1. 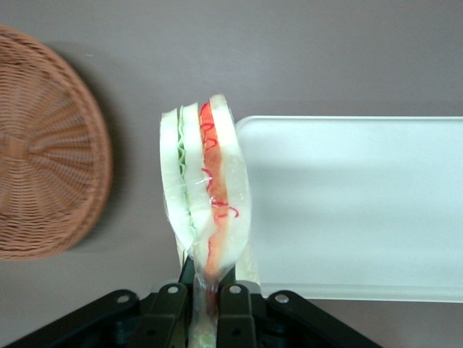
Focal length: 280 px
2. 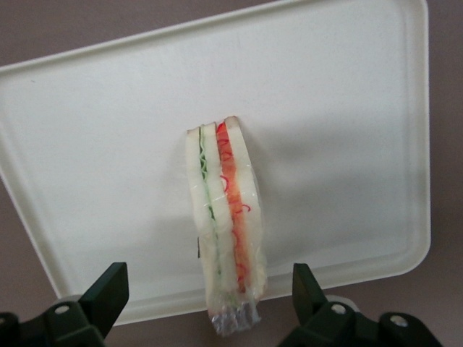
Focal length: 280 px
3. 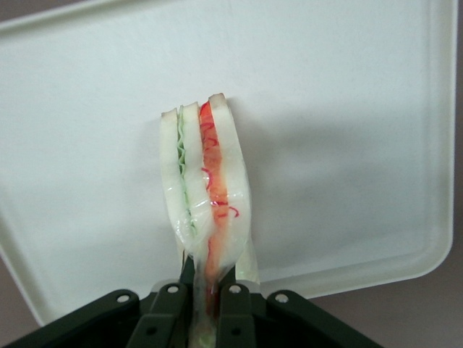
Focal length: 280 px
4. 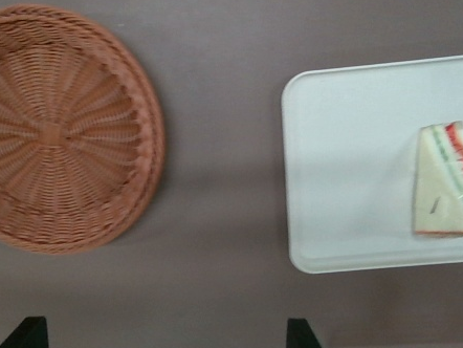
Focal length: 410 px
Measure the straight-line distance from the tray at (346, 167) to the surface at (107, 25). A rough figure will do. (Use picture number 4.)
35 cm
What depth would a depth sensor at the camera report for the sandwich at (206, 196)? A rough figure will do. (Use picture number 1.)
Looks like 16 cm.
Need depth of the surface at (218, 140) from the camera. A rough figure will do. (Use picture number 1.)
Approximately 17 cm.
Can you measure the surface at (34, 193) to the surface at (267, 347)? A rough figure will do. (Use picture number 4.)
Somewhere around 40 cm.
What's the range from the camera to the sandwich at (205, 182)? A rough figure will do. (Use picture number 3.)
17 cm from the camera.
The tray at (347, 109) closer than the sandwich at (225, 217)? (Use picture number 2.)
No
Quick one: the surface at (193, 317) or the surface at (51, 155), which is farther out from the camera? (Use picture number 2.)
It's the surface at (193, 317).
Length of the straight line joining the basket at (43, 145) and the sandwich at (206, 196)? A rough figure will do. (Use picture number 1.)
It's about 33 cm.
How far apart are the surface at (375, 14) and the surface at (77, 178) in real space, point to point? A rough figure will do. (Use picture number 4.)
Just about 42 cm.
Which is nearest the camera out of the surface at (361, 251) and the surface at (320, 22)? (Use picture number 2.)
The closer one is the surface at (320, 22).
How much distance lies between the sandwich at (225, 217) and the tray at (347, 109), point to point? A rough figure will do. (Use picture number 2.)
Roughly 15 cm in a straight line.
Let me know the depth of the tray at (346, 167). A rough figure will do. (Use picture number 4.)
The depth is 54 cm.
